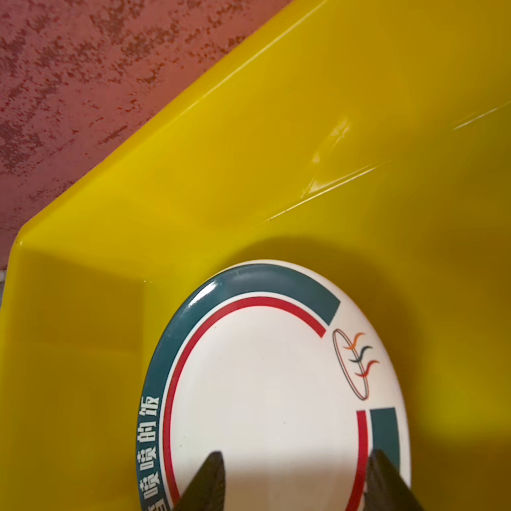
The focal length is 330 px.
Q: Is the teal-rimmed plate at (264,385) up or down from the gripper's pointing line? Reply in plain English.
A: In gripper coordinates, pointing straight at the teal-rimmed plate at (264,385) requires the gripper to move down.
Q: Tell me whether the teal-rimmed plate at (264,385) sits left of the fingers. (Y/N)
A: Y
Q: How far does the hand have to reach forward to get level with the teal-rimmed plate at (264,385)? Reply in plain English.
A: The axial distance from the jaws to the teal-rimmed plate at (264,385) is 0.085 meters.
